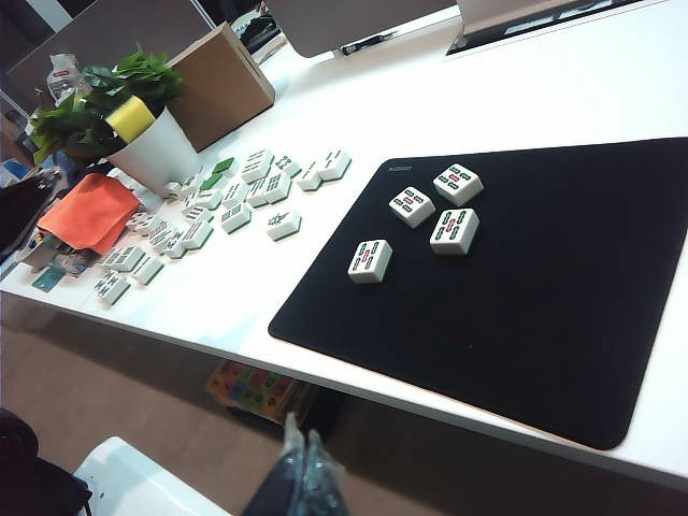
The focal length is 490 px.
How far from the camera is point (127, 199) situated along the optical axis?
40.51 inches

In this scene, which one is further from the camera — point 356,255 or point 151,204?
point 151,204

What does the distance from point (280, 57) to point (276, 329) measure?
101.3 centimetres

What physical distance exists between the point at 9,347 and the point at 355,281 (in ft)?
10.68

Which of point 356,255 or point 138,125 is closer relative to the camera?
point 356,255

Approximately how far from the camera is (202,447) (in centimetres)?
154.7

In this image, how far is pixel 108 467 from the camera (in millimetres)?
536

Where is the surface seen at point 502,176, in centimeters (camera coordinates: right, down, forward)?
(16.0, -8.4, 51.5)

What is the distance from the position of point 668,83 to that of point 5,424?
726mm

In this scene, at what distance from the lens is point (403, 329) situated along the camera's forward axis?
0.45m

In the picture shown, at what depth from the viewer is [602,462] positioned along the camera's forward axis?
30.6cm

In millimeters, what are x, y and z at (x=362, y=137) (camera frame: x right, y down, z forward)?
(20, -185, 755)

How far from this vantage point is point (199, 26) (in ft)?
3.77

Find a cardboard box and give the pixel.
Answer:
[221,70]

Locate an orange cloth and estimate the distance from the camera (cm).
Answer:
[90, 211], 97.7 cm

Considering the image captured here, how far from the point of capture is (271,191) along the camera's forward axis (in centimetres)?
74.7

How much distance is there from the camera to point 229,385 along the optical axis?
145.2cm

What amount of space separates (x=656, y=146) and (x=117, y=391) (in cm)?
209.8

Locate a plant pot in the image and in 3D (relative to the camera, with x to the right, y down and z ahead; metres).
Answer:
(161, 146), at (-0.370, -0.216, 0.965)

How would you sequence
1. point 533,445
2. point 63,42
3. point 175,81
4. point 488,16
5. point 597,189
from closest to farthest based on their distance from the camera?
point 533,445 < point 597,189 < point 488,16 < point 175,81 < point 63,42
